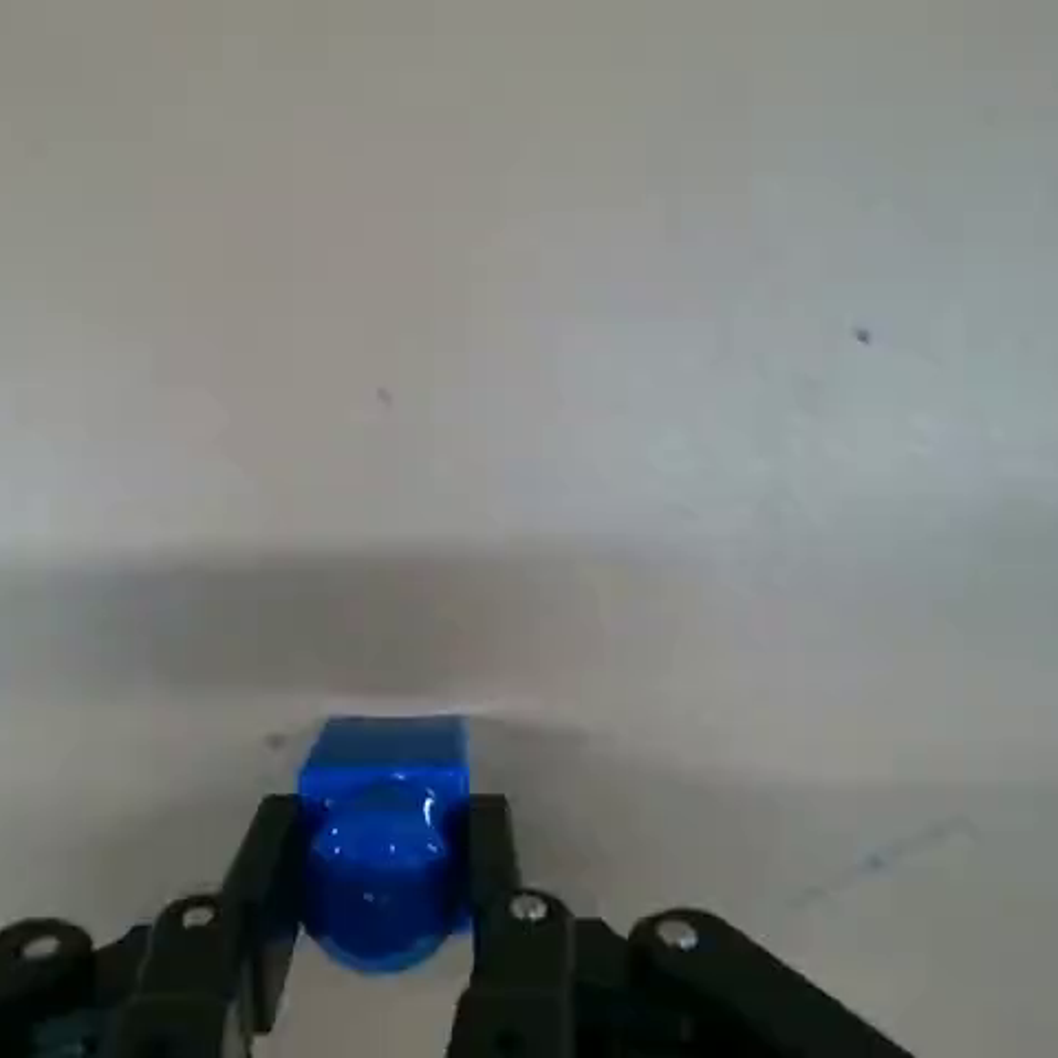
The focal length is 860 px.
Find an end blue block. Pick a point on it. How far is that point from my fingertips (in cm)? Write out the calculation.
Where the fingertips would meet: at (390, 831), depth ~ 15.6 cm
End blue block: at (382, 783), depth ~ 14.9 cm
Forward = object depth - fingertip depth = 14.9 - 15.6 = -0.7 cm
Right of the fingertips ~ -0.1 cm
Down from the fingertips ~ -1.1 cm
Straight-line distance = sqrt(forward**2 + right**2 + down**2) = sqrt((-0.7)**2 + (-0.1)**2 + (-1.1)**2) = 1.3 cm
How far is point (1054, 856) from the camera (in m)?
0.180
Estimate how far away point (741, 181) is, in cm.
18.3
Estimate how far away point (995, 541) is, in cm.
18.0
